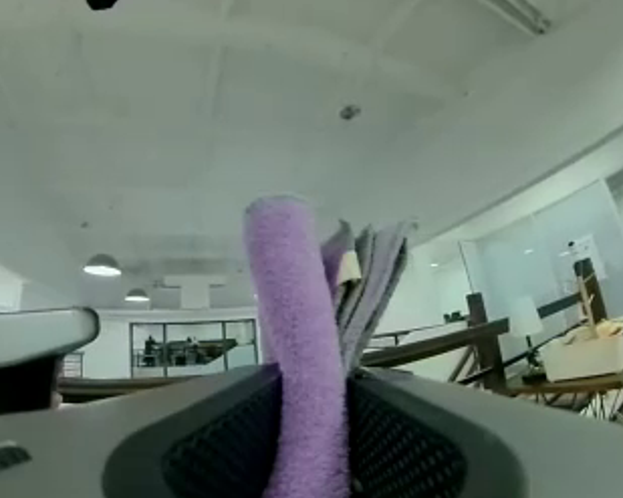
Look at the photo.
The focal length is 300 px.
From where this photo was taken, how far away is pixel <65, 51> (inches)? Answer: The depth is 77.6 inches.
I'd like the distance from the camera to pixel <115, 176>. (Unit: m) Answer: 3.908 meters or so.
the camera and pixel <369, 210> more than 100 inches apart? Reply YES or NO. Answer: YES.
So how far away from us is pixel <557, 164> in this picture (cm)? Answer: The depth is 223.3 centimeters.
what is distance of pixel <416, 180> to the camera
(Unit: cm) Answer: Around 386.6 centimeters.
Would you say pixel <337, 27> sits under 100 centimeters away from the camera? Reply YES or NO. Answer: NO.
